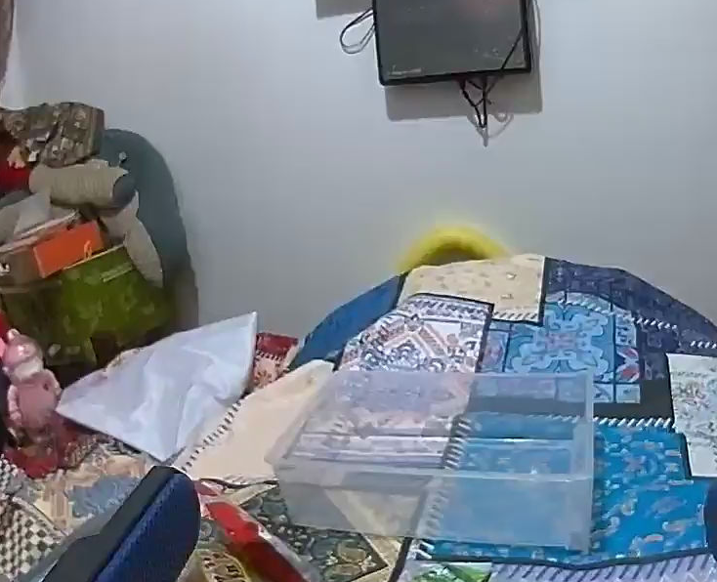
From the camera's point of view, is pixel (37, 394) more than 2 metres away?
no
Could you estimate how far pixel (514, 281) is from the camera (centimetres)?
It's 82.1 centimetres away.
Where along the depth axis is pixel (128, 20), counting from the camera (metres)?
About 1.792 metres.
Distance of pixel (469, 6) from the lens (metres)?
1.337 metres from the camera.
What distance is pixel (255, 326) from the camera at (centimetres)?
Pixel (255, 326) sits about 121.7 centimetres away.
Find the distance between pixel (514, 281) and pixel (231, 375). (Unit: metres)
Just about 0.578 metres.
